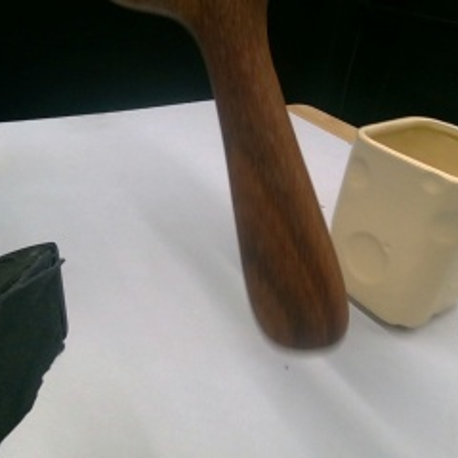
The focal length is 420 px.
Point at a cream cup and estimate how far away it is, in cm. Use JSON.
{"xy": [426, 220], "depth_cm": 21.7}
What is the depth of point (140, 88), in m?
0.652
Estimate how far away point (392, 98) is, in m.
1.611
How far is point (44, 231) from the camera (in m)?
0.317
